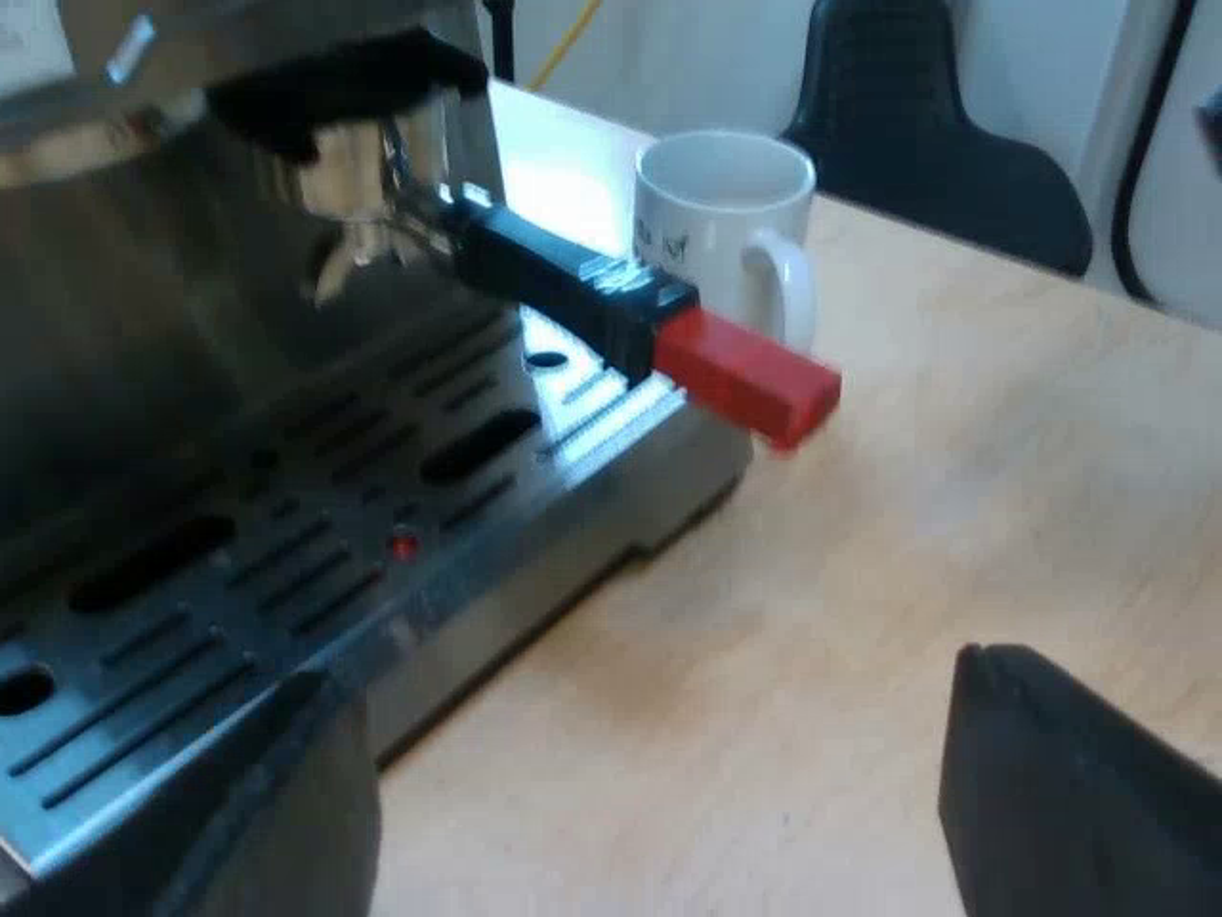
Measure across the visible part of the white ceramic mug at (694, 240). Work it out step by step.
Real span ≈ 7.7 cm
Endpoints: (632, 239), (804, 242)
Span in pixels = √((804 - 632)² + (242 - 239)²) = 172 px
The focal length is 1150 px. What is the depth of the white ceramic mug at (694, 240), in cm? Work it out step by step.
Depth = focal length · real span / span in pixels = 1150 · 7.7 / 172 = 51.5 cm
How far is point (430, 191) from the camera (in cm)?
34.5
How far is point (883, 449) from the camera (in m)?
0.52
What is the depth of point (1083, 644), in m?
0.43
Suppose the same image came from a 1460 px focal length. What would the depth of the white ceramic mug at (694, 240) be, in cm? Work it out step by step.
Depth = focal length · real span / span in pixels = 1460 · 7.7 / 172 = 65.4 cm
